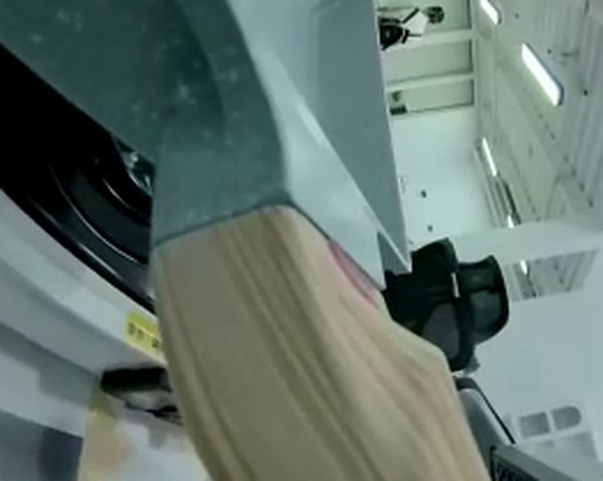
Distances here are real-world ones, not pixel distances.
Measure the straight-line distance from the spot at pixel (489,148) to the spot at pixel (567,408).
5.06 m or so.
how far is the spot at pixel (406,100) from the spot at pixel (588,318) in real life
Approximately 5.34 m.
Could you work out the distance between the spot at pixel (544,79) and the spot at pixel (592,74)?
Somewhere around 0.51 m.
